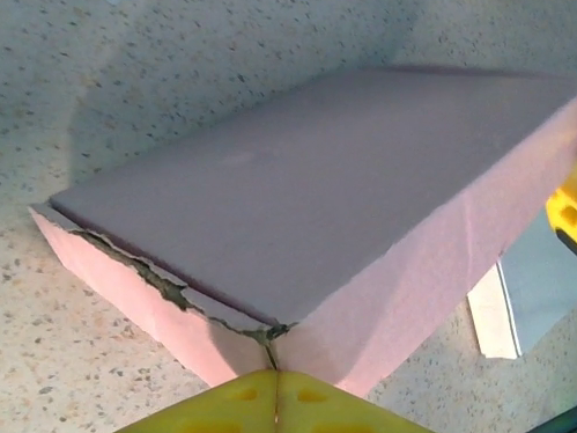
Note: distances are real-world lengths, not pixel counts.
Q: distance between the spot at pixel (286, 243) and the spot at pixel (198, 225)? Roughly is fine. ~0.03 metres
How much deeper does the spot at pixel (483, 15) sit in the image than the spot at pixel (463, 173)? Roughly is fine. ~0.27 metres
Depth comparison between the spot at pixel (198, 225) and the spot at pixel (298, 171): which is farther? the spot at pixel (298, 171)
Estimate depth: the spot at pixel (286, 243). Roughly is fine. ~0.11 metres
From the viewpoint of this shot, is the spot at pixel (441, 420) under 0.45 metres away? yes
Find the depth of the spot at pixel (149, 14). Roughly is fine. ~0.22 metres
how far is it the spot at pixel (463, 173) to the spot at pixel (298, 171)
Roughly is fine. ~0.05 metres
